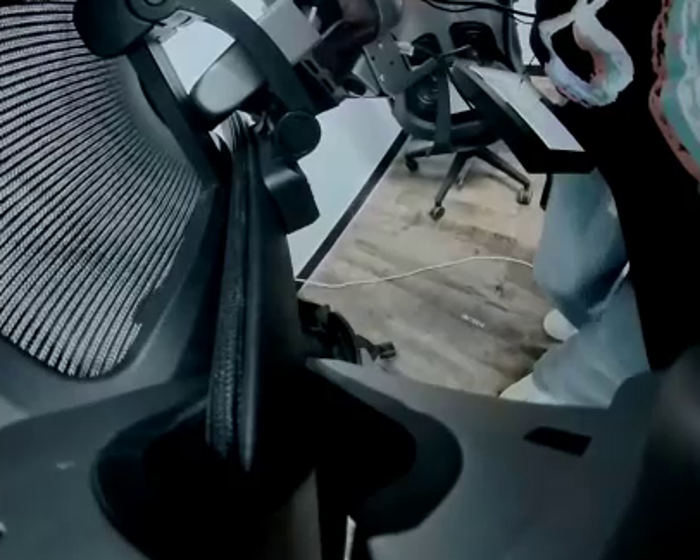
### Which one is less deep in the scene, the spot at pixel x=487, y=314 or the spot at pixel x=412, y=107?
The spot at pixel x=412, y=107 is closer.

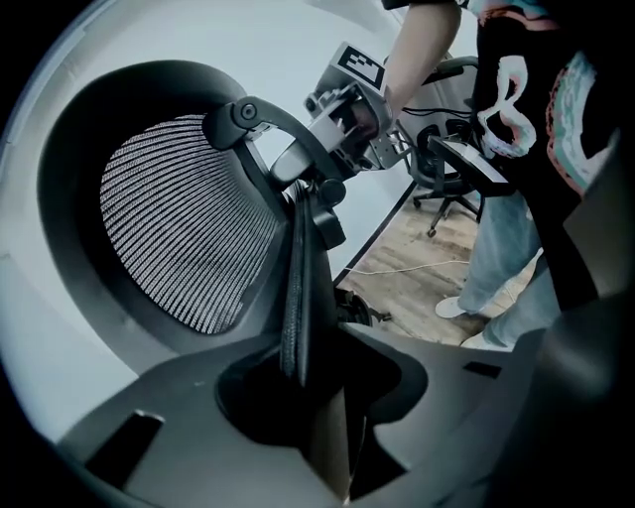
### Which one is less deep in the scene, the spot at pixel x=356, y=167 or the spot at pixel x=418, y=187?
The spot at pixel x=356, y=167 is closer.

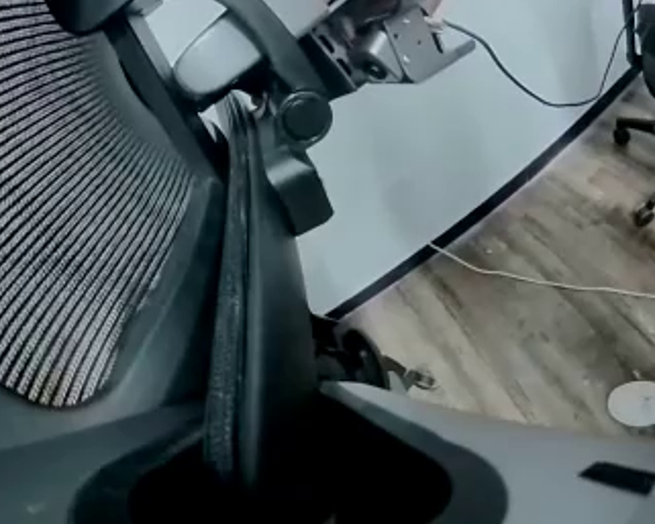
### Which one is less deep in the scene, the spot at pixel x=421, y=147 or the spot at pixel x=351, y=296?
The spot at pixel x=421, y=147 is closer.

